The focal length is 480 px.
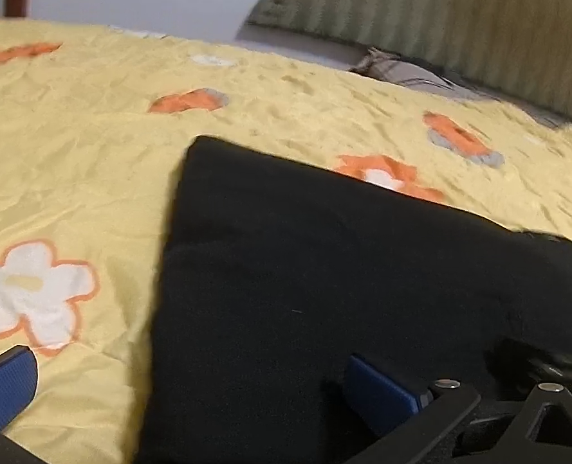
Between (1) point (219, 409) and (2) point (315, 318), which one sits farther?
(2) point (315, 318)

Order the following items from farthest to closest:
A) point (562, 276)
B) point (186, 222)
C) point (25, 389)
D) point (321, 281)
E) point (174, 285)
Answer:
point (562, 276) > point (186, 222) > point (321, 281) > point (174, 285) > point (25, 389)

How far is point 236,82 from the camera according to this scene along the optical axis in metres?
0.56

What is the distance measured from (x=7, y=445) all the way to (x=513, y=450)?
0.09 metres

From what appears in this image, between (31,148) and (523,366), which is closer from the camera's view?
(523,366)

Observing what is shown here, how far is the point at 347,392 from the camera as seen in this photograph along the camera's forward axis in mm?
141

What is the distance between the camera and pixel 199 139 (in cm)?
29.7

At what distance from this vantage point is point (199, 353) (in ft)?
0.49

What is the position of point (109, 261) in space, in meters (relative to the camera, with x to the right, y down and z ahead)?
(-0.080, 0.014, 0.210)

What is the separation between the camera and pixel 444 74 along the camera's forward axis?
4.691ft

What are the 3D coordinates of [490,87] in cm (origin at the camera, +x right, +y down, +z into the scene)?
(69.9, -47.5, 146.0)

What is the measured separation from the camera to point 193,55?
649 mm

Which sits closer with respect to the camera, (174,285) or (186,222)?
(174,285)

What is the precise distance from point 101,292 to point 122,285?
0.035 ft

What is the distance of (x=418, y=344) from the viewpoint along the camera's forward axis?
0.18m

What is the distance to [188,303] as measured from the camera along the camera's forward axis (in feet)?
0.56

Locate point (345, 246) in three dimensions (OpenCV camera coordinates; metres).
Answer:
(0.029, 0.007, 0.233)

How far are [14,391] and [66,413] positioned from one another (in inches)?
1.07

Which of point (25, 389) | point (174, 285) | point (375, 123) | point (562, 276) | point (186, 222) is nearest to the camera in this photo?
point (25, 389)

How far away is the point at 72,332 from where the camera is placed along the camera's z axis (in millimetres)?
166

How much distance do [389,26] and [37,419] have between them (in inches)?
57.36

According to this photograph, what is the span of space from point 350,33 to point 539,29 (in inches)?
26.47

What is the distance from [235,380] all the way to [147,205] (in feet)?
0.49
